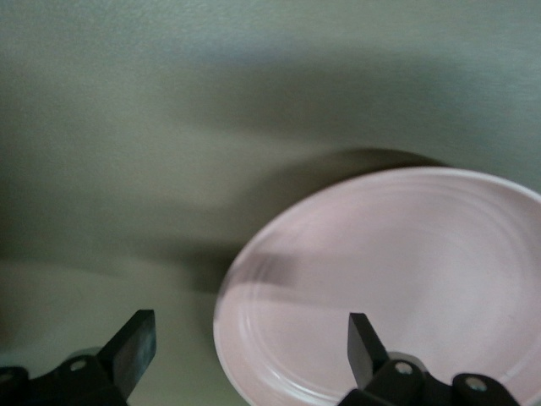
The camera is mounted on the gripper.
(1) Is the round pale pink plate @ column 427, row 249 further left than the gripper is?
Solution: no
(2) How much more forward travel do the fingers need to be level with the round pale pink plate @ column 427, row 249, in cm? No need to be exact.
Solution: About 2 cm along the axis.
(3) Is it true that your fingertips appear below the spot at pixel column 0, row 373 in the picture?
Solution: No.
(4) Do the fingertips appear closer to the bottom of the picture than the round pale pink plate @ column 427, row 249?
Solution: Yes.
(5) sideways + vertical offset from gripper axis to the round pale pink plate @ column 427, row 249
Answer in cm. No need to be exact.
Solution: Go 10 cm to the right and 4 cm up.
